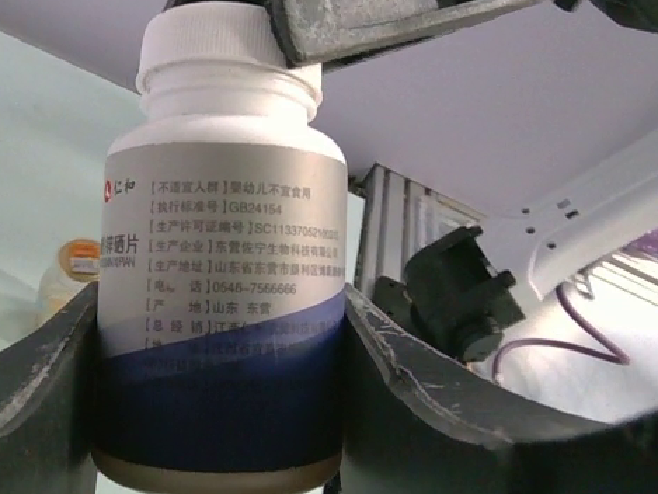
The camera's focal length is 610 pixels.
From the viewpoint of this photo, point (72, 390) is 99 mm away.
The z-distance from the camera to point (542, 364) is 689 mm.
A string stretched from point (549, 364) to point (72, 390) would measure 663 mm.
